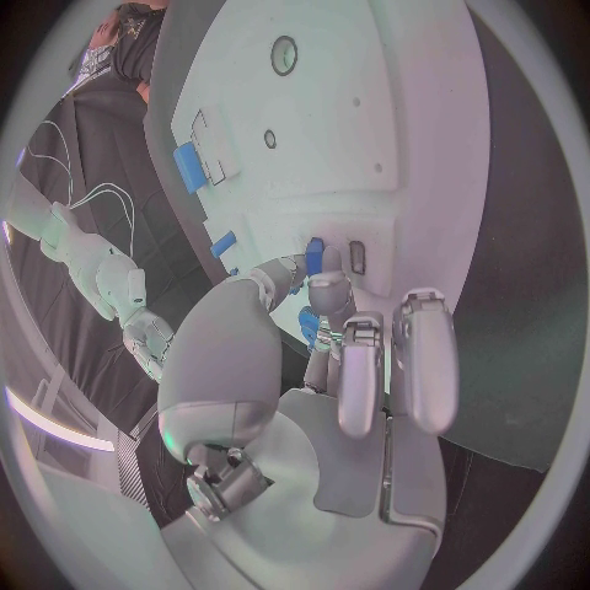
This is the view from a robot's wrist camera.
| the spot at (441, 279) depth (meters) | 0.09 |
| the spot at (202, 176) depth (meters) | 0.20 |
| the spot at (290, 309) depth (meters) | 0.27 |
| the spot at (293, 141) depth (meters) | 0.10 |
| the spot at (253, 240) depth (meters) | 0.22 |
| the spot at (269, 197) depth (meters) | 0.15 |
